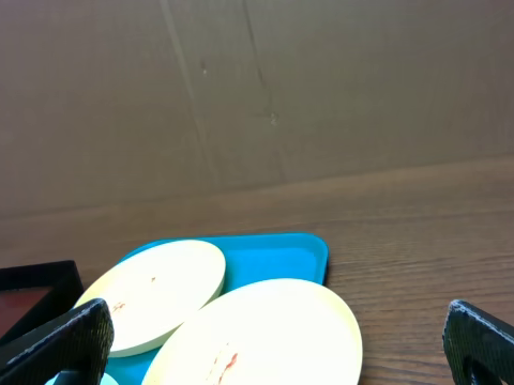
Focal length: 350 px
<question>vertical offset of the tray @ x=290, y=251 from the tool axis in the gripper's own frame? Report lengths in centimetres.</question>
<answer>You'd move 18.5 centimetres down.</answer>
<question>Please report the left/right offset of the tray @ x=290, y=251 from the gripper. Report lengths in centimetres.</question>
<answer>Roughly 1.6 centimetres right for the tray @ x=290, y=251.</answer>
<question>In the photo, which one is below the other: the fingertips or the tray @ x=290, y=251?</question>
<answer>The fingertips appear below the tray @ x=290, y=251 in the photo.</answer>
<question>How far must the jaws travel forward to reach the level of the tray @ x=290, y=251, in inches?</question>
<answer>It's 11.9 inches.</answer>
